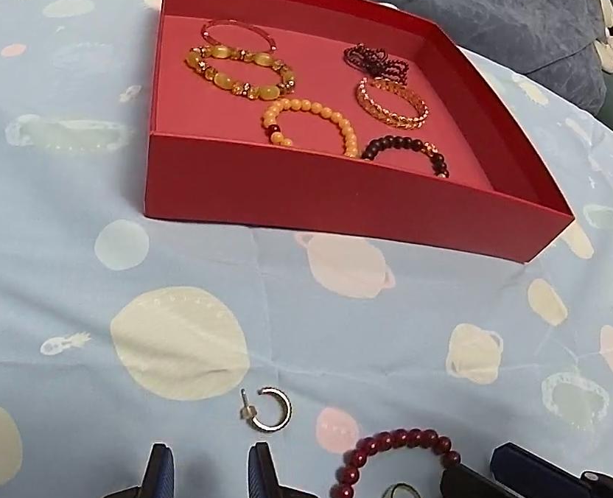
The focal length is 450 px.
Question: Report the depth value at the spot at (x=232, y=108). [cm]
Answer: Around 27.1cm.

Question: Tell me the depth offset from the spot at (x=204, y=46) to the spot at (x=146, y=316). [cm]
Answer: Around -13.1cm.

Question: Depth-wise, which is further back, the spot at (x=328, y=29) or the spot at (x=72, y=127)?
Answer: The spot at (x=328, y=29).

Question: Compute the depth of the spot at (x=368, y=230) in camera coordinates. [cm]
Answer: Around 23.1cm.

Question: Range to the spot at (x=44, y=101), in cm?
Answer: Around 23.2cm.

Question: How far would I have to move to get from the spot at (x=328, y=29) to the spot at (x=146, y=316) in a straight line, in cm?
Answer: Around 31.7cm.

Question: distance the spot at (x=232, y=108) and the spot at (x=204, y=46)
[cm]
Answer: Around 7.2cm.

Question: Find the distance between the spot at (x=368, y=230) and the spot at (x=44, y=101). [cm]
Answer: Around 20.2cm.

